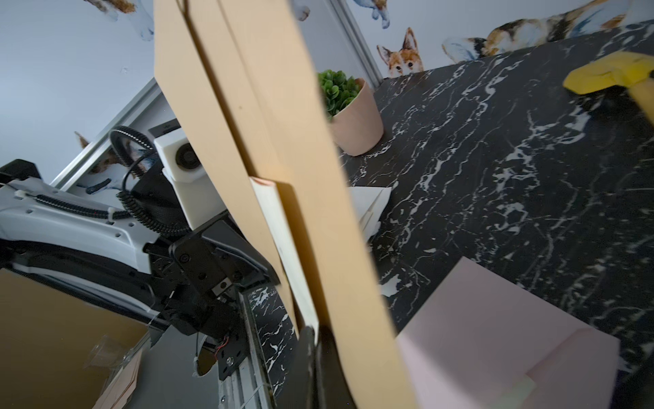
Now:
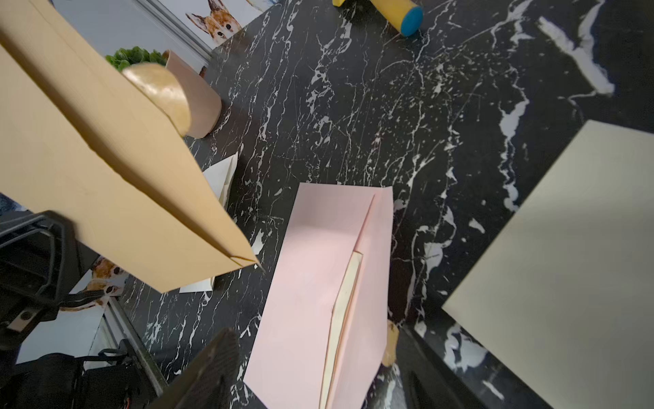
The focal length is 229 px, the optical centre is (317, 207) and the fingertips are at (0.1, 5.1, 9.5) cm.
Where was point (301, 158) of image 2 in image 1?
[470, 231]
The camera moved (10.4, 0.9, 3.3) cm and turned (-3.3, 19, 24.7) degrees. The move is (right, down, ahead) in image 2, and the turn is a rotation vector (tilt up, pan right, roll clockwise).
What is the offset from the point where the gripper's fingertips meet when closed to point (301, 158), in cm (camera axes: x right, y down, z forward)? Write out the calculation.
Match in image 1: (470, 231)
Lens distortion: small
With the camera's turn undone = (470, 231) rotated by (3.3, -19, -24.7) degrees = (373, 173)
Disparity in x = 373 − 301 = 72 px
Pixels from centre = 373 − 317 = 56 px
Depth = (focal length × move right − pixels from centre × move ahead) / disparity = (229 × 10.4 − 56 × 3.3) / 72 = (2381.6 − 184.8) / 72 = 2196.8 / 72 = 30.5 cm
Right of the camera ≈ -2.1 cm
Down from the camera ≈ -6.1 cm
Offset = (right, down, depth) − fingertips = (-2.1, -6.1, 30.5) − (0.1, 5.1, 9.5) = (-2.2, -11.2, 21.0) cm
Would the fingertips close on that exact spot? no
